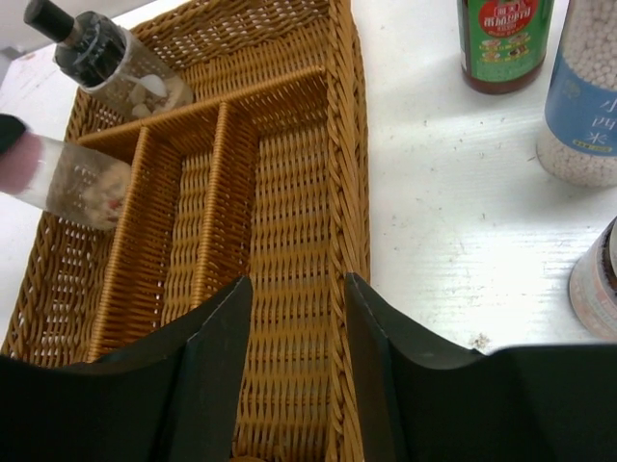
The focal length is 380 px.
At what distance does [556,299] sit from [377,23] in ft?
0.882

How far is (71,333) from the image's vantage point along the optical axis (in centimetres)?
33.2

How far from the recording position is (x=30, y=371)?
3.6 centimetres

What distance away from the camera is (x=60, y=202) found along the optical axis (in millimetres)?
284

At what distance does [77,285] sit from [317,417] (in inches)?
9.98

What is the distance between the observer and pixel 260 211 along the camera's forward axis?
0.307m

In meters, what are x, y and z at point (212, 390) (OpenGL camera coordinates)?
(-0.022, -0.036, -0.087)

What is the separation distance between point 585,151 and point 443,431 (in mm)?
202

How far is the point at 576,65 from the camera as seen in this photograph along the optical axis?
158 millimetres

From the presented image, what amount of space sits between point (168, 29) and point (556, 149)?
1.167 ft

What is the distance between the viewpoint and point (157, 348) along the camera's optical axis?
7.9 cm

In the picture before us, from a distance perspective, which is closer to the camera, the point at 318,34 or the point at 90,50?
the point at 90,50

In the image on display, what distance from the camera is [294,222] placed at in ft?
0.952

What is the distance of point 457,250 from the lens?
24.4 centimetres

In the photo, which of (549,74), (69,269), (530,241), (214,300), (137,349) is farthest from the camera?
(69,269)

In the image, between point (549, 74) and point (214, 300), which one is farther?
point (549, 74)

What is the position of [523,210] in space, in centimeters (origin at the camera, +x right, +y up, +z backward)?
(13.4, 1.5, -23.5)

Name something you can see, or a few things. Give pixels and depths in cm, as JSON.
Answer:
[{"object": "jar", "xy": [601, 289], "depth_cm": 15.7}, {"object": "green bottle", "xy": [501, 44], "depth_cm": 22.5}, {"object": "tall bottle", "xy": [589, 107], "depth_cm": 16.7}]
